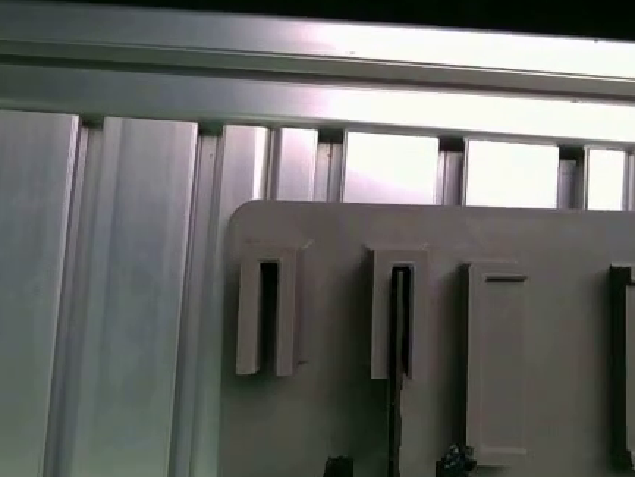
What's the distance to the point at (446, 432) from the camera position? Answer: 0.178 m
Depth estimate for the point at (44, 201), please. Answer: 0.190 m
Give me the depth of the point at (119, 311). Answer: 0.187 m
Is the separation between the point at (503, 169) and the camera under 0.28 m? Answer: yes
